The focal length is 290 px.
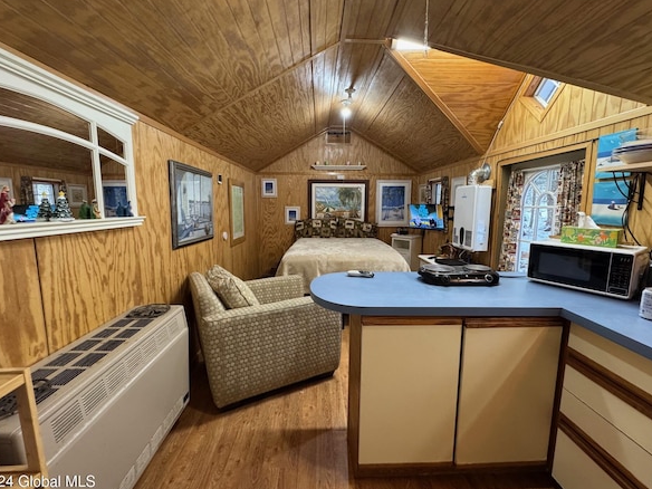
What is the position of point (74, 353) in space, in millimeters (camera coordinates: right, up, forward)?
(-1151, -495, 1344)

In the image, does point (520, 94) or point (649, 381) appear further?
point (520, 94)

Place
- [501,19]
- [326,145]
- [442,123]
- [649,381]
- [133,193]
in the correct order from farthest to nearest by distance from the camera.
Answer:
1. [326,145]
2. [442,123]
3. [133,193]
4. [501,19]
5. [649,381]

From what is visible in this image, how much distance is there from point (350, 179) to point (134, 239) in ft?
13.9

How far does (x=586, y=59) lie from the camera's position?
4.78 feet

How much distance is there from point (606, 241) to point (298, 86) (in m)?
2.63

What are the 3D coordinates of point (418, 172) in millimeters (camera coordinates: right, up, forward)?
(1730, 1362, 5472)

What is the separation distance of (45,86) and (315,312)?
1926mm

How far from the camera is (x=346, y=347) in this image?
10.2ft

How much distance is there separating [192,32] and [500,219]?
3090 mm

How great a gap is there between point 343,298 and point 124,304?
138cm

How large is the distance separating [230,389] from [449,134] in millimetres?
3345

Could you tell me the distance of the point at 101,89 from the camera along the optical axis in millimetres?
1523

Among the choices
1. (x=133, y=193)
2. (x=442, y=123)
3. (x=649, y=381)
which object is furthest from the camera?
(x=442, y=123)

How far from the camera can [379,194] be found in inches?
222

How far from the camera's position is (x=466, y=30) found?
1663 millimetres

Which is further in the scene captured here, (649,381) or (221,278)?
(221,278)

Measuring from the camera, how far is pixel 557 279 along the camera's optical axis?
1.76m

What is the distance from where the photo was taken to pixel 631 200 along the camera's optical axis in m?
1.70

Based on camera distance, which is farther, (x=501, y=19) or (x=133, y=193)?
(x=133, y=193)

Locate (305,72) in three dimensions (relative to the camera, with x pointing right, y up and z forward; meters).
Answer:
(-0.18, 1.52, 2.54)

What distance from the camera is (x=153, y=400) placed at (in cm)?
162

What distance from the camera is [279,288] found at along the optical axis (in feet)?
9.30
